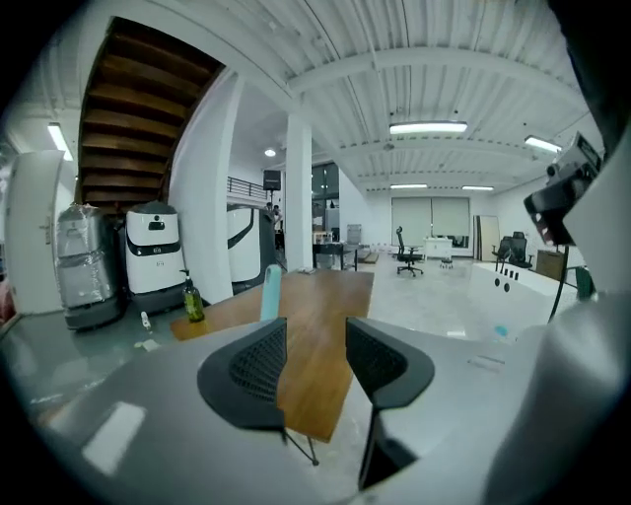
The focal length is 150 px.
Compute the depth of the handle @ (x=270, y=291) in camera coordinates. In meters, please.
0.18 m

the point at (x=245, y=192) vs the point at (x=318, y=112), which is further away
the point at (x=245, y=192)

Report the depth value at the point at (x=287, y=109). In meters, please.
1.47 m

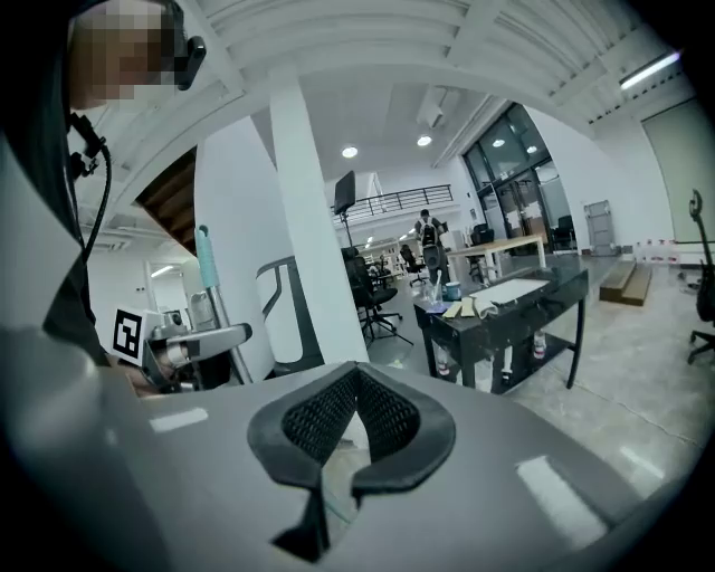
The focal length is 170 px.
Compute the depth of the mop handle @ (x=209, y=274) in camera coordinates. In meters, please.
0.19 m

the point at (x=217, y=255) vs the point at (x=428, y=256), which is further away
the point at (x=428, y=256)

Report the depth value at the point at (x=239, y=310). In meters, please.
1.23 m

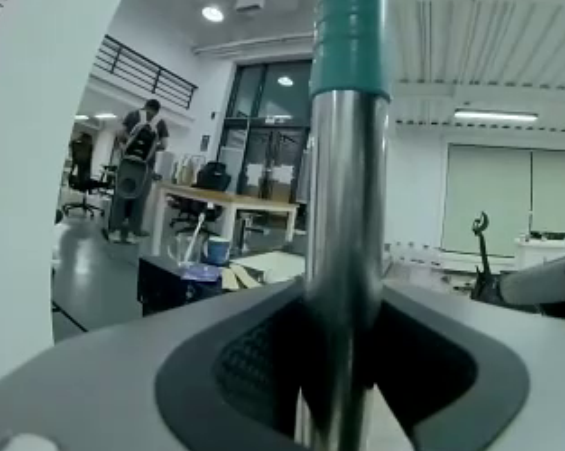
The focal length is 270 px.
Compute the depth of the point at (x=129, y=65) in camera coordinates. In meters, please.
5.54 m

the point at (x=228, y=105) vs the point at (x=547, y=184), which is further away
the point at (x=228, y=105)

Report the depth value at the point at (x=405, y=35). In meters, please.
2.06 m

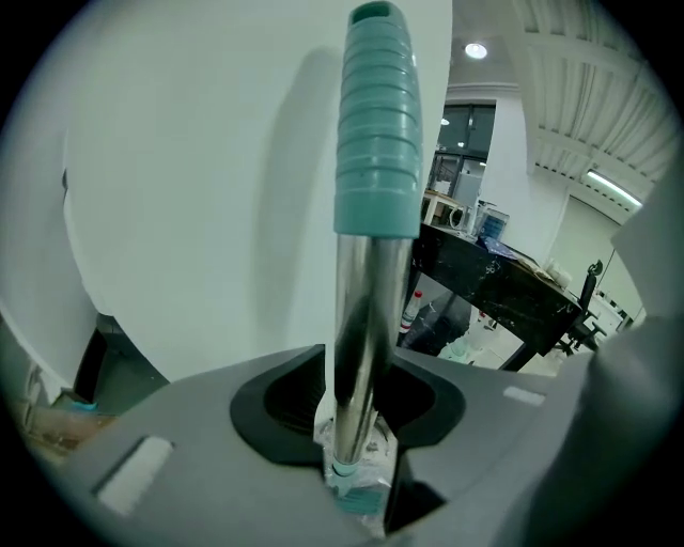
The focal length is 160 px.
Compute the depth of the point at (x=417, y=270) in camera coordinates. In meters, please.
0.52 m

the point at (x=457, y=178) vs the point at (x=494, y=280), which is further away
the point at (x=457, y=178)

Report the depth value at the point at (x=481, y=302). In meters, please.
0.35 m

